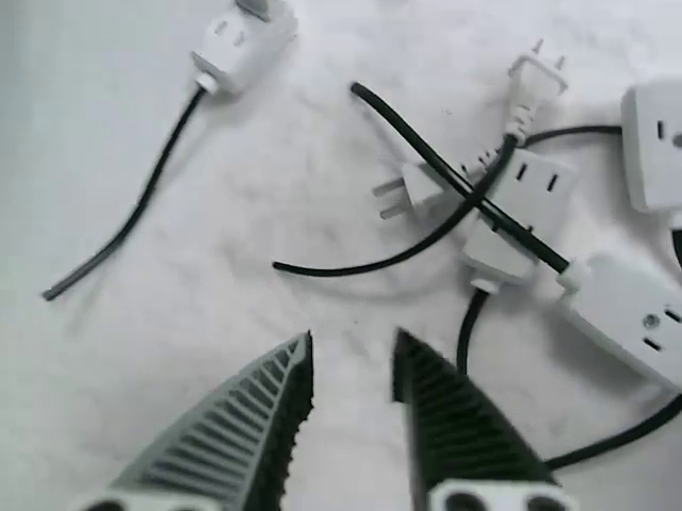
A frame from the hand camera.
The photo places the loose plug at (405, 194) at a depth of 21.8 centimeters.
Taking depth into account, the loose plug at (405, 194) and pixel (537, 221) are 5.8 centimeters apart.
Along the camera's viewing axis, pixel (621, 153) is 19.7 centimeters out.
